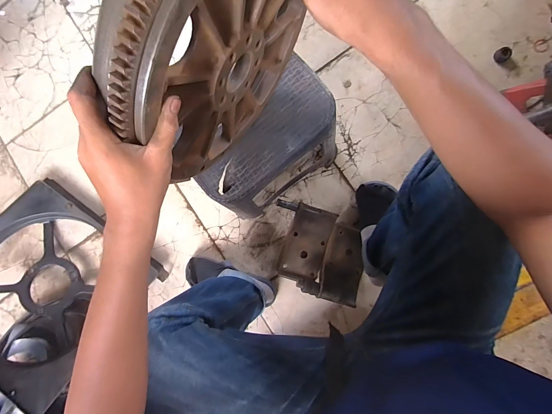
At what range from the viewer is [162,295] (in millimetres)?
799

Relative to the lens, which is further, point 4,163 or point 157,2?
point 4,163

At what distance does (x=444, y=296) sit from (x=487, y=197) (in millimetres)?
157

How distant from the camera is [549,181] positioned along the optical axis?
246 mm

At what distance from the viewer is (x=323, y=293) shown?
69.6cm

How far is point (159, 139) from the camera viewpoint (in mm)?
243

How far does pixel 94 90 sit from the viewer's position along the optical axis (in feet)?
0.702

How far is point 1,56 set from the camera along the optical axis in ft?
2.881

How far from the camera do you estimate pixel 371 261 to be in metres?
0.610

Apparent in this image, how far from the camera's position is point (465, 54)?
76.3 cm

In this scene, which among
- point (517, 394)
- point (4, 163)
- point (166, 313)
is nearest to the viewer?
point (517, 394)

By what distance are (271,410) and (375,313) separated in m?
0.226

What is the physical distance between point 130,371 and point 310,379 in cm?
26.2

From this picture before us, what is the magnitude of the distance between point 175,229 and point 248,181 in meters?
0.420

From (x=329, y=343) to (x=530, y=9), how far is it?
981 mm

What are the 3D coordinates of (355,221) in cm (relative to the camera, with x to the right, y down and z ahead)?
(20.9, 3.9, 75.3)

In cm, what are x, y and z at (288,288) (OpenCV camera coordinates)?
(3.3, 22.2, 76.1)

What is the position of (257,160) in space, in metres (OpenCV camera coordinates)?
(-0.034, -0.081, 0.487)

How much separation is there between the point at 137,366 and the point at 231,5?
14.13 inches

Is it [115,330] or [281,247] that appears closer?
[115,330]

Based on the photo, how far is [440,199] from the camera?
0.344 m

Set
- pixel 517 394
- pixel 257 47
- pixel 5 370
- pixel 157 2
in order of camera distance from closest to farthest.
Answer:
pixel 157 2, pixel 517 394, pixel 257 47, pixel 5 370

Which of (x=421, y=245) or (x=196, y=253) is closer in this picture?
(x=421, y=245)
